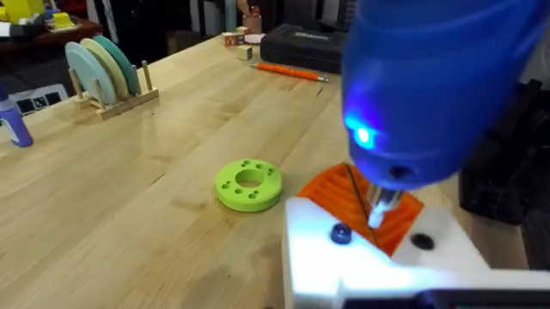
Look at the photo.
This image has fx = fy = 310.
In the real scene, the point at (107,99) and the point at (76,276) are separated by 33.9 cm, point to point.
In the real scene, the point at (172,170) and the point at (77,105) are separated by 28.3 cm, point to point.
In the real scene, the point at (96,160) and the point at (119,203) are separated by 11.0 cm, point to point.
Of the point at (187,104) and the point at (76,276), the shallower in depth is the point at (76,276).
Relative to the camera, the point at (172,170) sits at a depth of 45.0 cm.
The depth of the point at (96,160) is 46.2 cm.
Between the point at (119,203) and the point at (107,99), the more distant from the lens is the point at (107,99).
